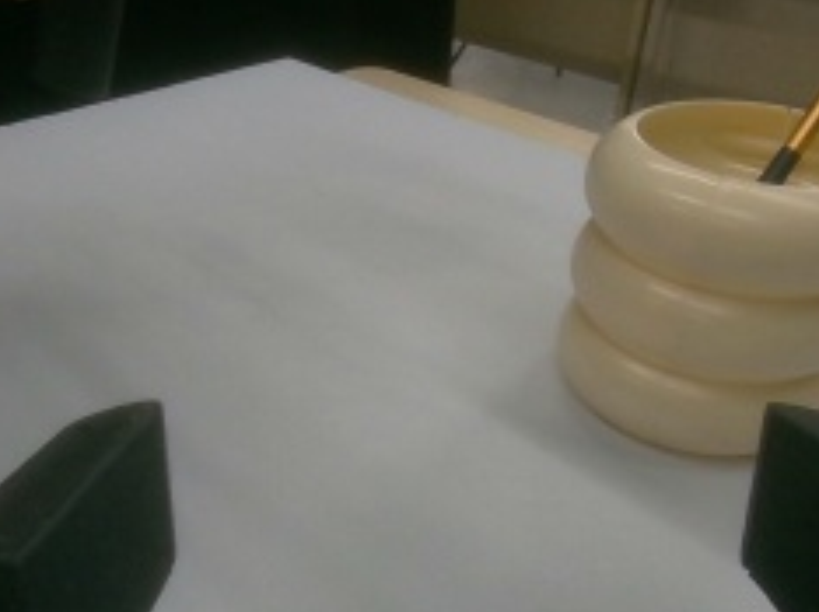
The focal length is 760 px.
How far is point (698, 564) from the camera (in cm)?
23.2
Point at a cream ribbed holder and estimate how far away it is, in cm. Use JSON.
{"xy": [729, 264], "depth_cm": 22.1}
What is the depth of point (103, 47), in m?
0.249
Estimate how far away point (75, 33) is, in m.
0.244
